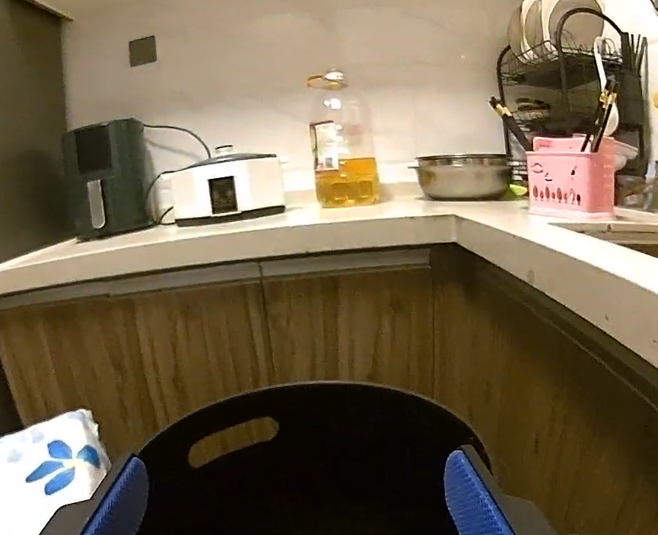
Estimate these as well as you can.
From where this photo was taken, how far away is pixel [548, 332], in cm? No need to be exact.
Somewhere near 48 centimetres.
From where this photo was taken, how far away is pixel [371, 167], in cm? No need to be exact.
Somewhere near 110 centimetres.
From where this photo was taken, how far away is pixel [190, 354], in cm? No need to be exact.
Somewhere near 82 centimetres.
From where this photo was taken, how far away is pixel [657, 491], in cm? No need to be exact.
Somewhere near 25 centimetres.
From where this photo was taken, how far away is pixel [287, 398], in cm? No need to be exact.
Somewhere near 35 centimetres.
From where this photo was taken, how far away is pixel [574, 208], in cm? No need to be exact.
Somewhere near 67 centimetres.
